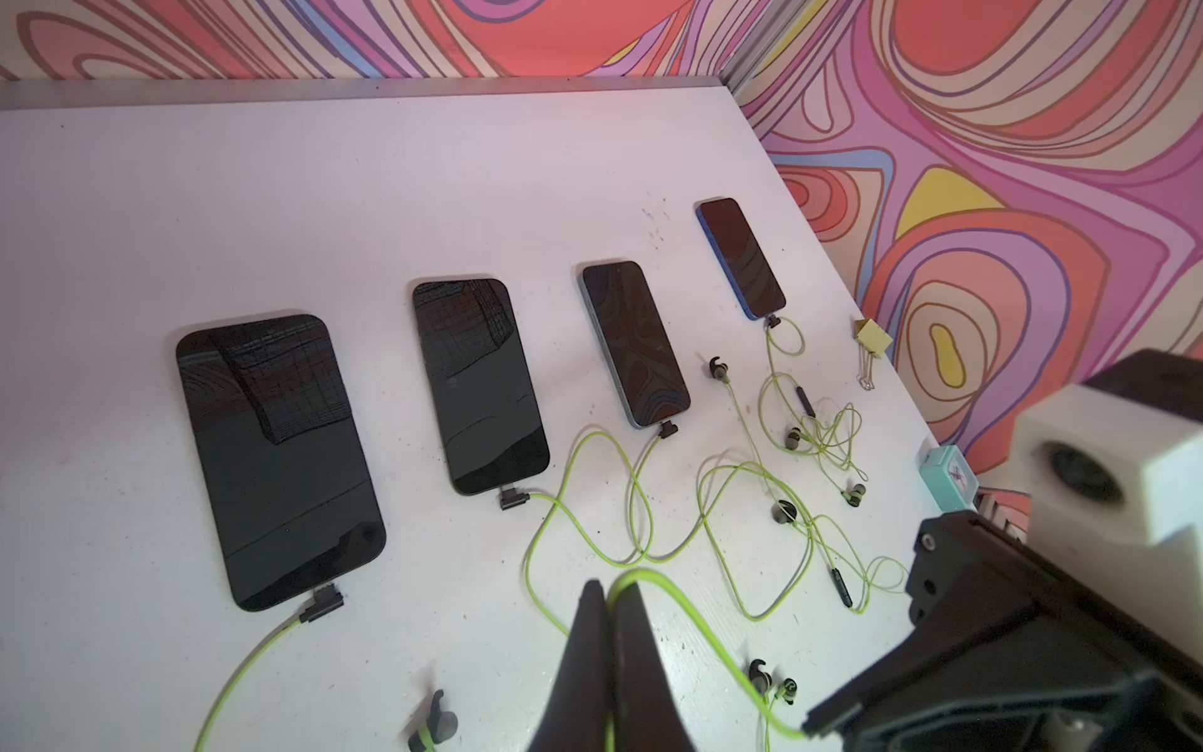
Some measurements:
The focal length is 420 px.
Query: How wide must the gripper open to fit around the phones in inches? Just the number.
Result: 2.8
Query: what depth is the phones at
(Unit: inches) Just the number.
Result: 12.0
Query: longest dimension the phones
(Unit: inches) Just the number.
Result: 5.8
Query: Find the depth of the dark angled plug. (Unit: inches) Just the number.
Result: 11.4
